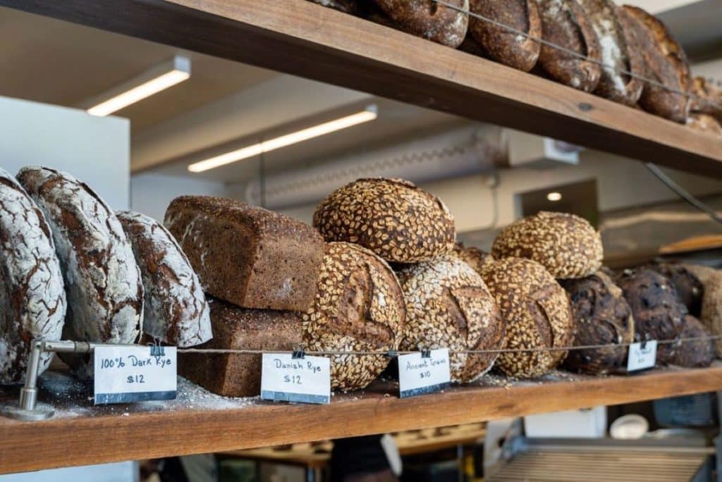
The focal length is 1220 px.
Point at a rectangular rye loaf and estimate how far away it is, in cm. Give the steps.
Location: (247, 251)
Edge pixels: (166, 213), (316, 285)
Apparent span = √((316 − 166)² + (285 − 213)²) = 166 px
Real span ≈ 21.8 cm
Depth = focal length × real span ÷ apparent span = 1220 × 21.8 ÷ 166 = 160.2 cm
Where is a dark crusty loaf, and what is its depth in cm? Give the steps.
Location: (89, 263)
Edge pixels: (59, 172), (115, 342)
Apparent span = √((115 − 59)² + (342 − 172)²) = 179 px
Real span ≈ 20.8 cm
Depth = focal length × real span ÷ apparent span = 1220 × 20.8 ÷ 179 = 141.8 cm
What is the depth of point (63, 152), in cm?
222.9
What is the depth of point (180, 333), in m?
1.485
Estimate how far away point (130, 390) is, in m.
1.374
